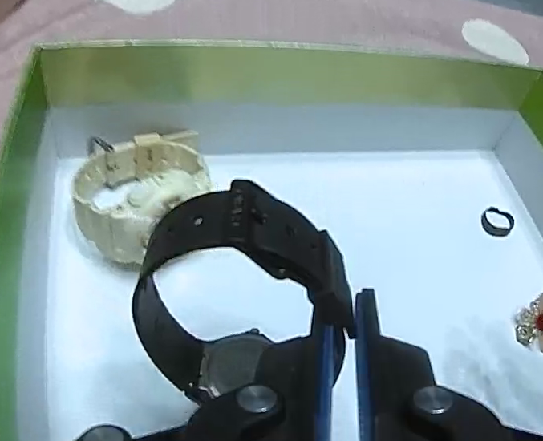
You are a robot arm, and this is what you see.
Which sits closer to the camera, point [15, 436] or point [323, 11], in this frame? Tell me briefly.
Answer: That would be point [15, 436].
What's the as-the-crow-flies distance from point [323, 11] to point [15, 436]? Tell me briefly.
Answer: They're about 362 mm apart.
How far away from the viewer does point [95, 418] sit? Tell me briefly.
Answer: I'd say 173 mm.
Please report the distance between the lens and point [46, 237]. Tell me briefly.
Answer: Looks like 209 mm.
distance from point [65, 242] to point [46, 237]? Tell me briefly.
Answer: Somewhere around 10 mm.
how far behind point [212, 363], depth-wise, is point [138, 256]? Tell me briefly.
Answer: I'd say 53 mm.
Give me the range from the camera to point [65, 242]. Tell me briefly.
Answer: Somewhere near 216 mm.
